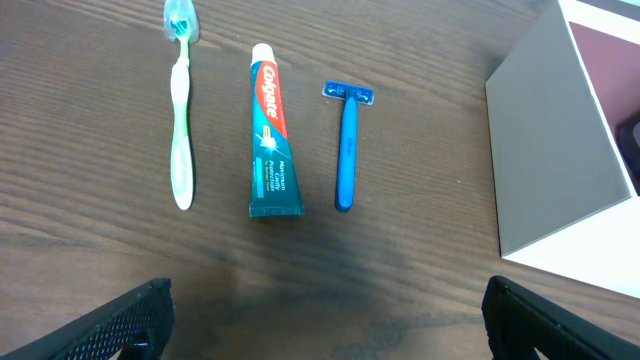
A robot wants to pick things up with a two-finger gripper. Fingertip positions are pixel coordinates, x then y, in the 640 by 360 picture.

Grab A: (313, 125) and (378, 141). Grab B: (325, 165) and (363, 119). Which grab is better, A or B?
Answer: A

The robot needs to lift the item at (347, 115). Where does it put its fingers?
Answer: [[323, 148], [367, 157]]

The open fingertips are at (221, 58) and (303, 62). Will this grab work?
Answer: No

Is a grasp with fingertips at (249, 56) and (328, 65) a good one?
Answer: No

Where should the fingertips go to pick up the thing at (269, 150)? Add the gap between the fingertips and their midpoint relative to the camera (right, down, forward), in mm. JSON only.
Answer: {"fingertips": [[237, 123], [297, 125]], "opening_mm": 44, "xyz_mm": [-39, -41, 237]}

